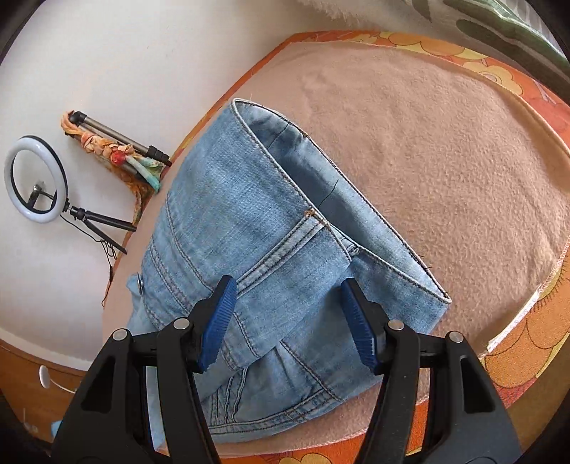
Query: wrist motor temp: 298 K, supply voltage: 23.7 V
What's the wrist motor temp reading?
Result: 298 K
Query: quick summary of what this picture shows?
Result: A robot gripper is positioned over folded denim on a tan cloth with a patterned border.
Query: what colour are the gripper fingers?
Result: The gripper fingers are black.
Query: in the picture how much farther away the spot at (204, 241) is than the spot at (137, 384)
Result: Estimated 83 millimetres.
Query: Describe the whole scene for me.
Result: A two-fingered gripper is reaching over a folded piece of blue denim clothing lying on a tan cloth with an orange patterned border. A white ring light and some black stands are off to the left near a pale wall. A bit of wooden floor shows in the lower left corner.
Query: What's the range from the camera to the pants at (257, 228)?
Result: The pants at (257, 228) sits about 121 millimetres away.
